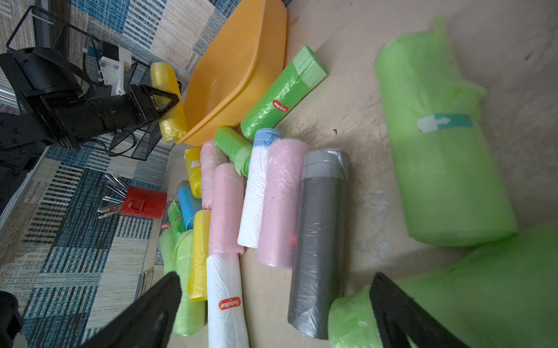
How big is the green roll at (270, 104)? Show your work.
True size ≈ 14.8 cm
Edge pixels: (242, 132), (317, 58)
Size in pixels = √((317 - 242)² + (132 - 58)²) = 105 px
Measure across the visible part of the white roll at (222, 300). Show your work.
True size ≈ 4.5 cm
Edge pixels: (207, 301), (243, 300)
Size in pixels = √((243 - 207)² + (301 - 300)²) = 36 px
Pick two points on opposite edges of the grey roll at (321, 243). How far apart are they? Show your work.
True size ≈ 4.0 cm
Edge pixels: (296, 241), (342, 245)
Size in pixels = √((342 - 296)² + (245 - 241)²) = 46 px
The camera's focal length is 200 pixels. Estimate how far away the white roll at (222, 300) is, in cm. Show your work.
Depth = focal length · true size / size in pixels = 200 · 4.5 / 36 = 25.0 cm
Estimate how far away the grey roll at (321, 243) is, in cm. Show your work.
Depth = focal length · true size / size in pixels = 200 · 4.0 / 46 = 17.4 cm
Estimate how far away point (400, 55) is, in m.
0.146
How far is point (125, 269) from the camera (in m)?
0.703
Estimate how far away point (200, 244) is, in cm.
32.9
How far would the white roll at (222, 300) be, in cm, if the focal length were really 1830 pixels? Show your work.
Depth = focal length · true size / size in pixels = 1830 · 4.5 / 36 = 228.8 cm
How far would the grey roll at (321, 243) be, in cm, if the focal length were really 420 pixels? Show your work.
Depth = focal length · true size / size in pixels = 420 · 4.0 / 46 = 36.5 cm
